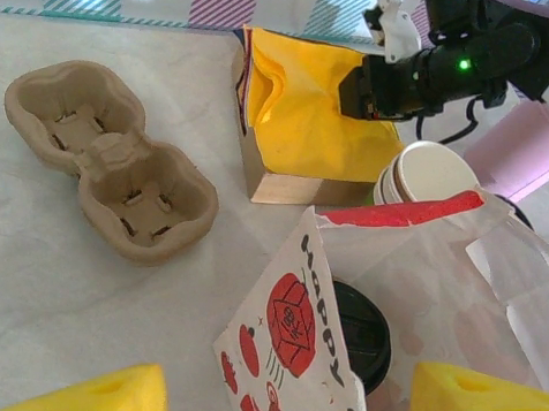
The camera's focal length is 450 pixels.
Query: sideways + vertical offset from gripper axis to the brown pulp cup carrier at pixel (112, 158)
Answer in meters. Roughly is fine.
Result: 0.15 m to the left and 0.06 m down
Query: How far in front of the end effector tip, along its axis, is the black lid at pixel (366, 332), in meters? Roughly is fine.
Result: 0.18 m
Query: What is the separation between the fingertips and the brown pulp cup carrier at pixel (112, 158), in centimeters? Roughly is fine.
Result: 35 cm
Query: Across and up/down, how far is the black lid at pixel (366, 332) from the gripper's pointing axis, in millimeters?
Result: 58 mm to the right and 142 mm down
